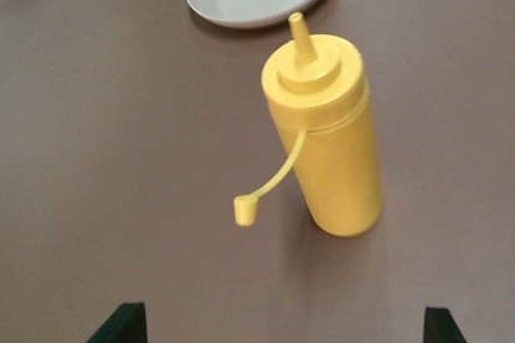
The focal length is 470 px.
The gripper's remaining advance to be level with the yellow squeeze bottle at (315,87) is 4.3 in.
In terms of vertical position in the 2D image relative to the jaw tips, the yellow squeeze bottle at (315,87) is further up.
